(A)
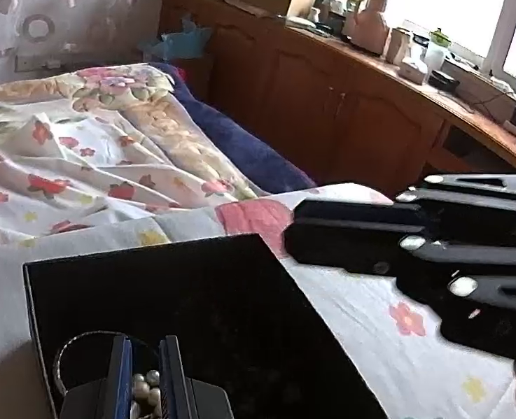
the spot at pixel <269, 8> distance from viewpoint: 5 ft.
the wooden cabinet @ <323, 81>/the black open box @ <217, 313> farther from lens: The wooden cabinet.
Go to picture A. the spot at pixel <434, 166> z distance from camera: 4 ft.
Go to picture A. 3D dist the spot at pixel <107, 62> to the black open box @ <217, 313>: 6 ft.
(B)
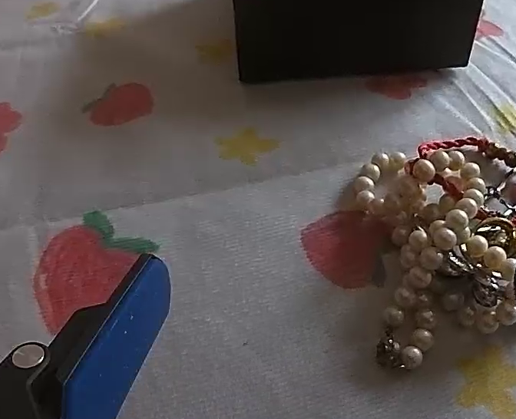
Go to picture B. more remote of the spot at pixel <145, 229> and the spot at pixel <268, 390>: The spot at pixel <145, 229>.
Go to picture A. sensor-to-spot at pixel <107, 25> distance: 6 ft.
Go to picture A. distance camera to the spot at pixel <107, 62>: 6 ft.
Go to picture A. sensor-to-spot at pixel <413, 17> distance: 6 ft.
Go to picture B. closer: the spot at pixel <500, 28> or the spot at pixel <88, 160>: The spot at pixel <88, 160>.
